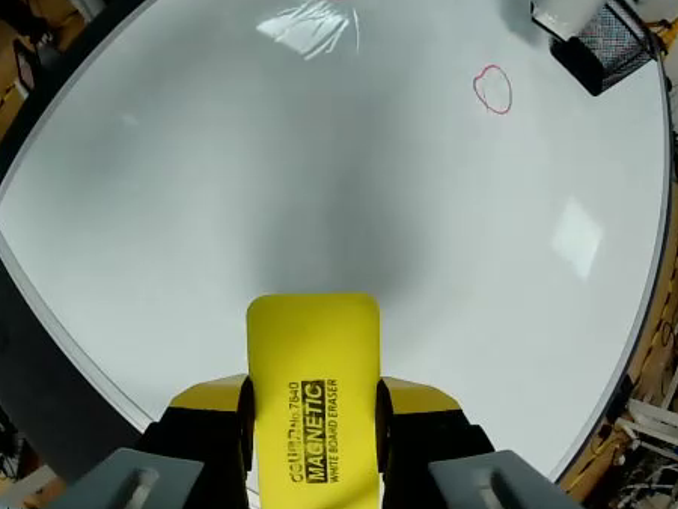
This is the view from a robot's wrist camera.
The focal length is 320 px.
Q1. How far into the scene is the spot at x=180, y=491, counting from the camera?
a. 10 centimeters b. 15 centimeters c. 7 centimeters d. 4 centimeters
A1. d

Q2. How much farther away does the spot at x=122, y=119 sit than the yellow eraser at x=311, y=405?
a. 18 centimeters b. 12 centimeters c. 9 centimeters
A2. c

Q3. Give me the depth of the spot at x=187, y=208.
a. 10 centimeters b. 18 centimeters
A3. b

Q4. Any idea how far the spot at x=268, y=91 is from the yellow eraser at x=311, y=405?
a. 19 centimeters b. 154 centimeters c. 38 centimeters d. 77 centimeters
A4. a

